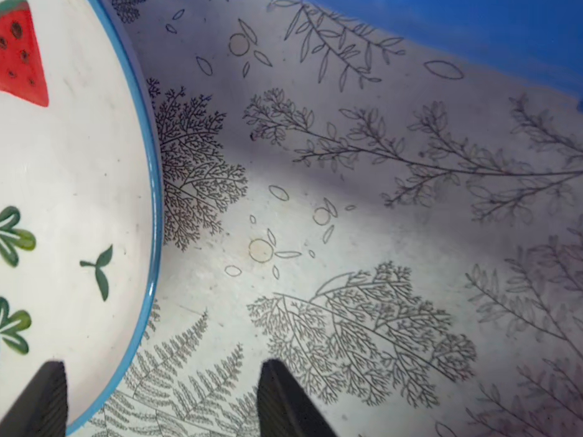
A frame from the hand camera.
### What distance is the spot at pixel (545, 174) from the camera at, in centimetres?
15.6

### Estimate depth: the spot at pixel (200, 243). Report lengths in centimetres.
16.7

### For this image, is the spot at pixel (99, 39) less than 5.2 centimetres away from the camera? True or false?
False

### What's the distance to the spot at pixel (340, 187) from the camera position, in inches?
6.3

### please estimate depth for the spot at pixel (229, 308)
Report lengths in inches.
6.9

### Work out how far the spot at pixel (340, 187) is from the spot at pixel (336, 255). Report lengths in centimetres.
2.4

